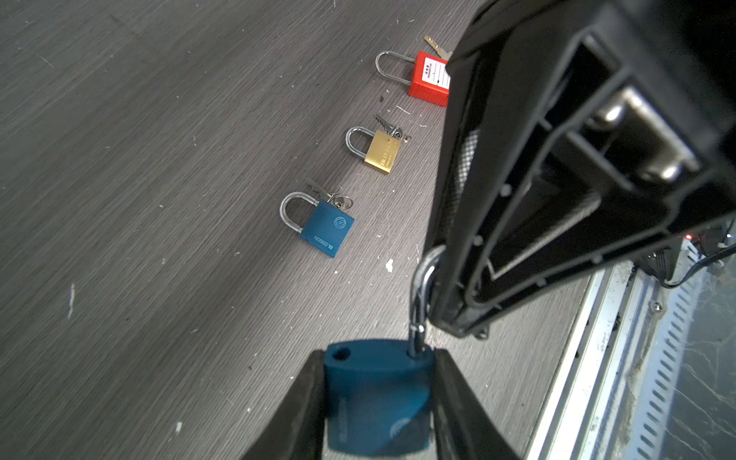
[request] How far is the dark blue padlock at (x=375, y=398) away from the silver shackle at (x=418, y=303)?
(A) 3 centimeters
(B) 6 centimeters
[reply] (A) 3 centimeters
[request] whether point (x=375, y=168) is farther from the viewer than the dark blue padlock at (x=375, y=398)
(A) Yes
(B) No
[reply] (A) Yes
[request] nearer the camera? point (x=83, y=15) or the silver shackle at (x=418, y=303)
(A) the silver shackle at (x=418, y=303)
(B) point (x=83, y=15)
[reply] (A) the silver shackle at (x=418, y=303)
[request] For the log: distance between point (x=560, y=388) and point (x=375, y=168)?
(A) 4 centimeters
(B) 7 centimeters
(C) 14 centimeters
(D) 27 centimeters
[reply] (D) 27 centimeters
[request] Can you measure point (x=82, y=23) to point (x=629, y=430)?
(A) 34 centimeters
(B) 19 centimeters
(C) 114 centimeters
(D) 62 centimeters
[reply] (D) 62 centimeters
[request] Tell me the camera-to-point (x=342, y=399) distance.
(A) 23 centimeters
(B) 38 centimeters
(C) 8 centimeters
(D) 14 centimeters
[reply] (C) 8 centimeters
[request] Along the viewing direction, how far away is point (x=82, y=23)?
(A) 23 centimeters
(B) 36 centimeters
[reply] (A) 23 centimeters
